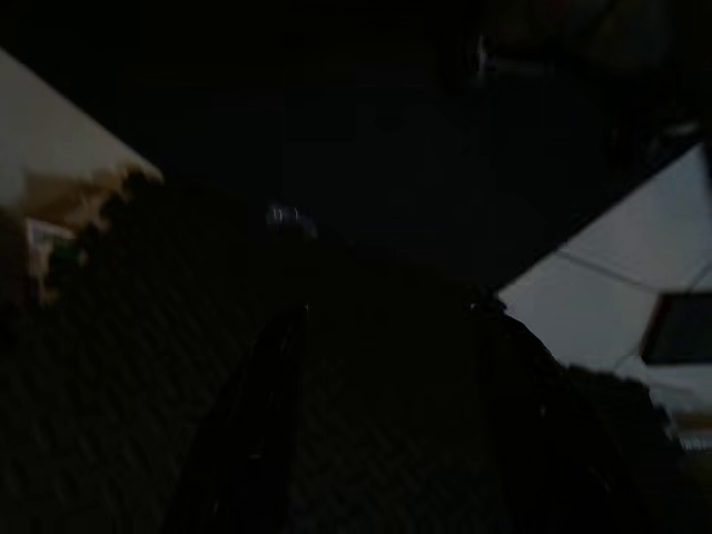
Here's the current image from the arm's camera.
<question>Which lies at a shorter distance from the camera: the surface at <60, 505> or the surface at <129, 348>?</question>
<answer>the surface at <60, 505></answer>
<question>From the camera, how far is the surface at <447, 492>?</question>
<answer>around 0.376 meters</answer>
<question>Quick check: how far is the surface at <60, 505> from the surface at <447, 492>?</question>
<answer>around 0.282 meters</answer>
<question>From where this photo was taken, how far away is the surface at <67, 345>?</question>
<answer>around 0.347 meters</answer>
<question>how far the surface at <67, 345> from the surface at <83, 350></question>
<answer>around 0.013 meters</answer>
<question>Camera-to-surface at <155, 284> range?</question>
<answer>around 0.397 meters</answer>
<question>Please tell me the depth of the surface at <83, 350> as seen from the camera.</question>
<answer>around 0.348 meters</answer>
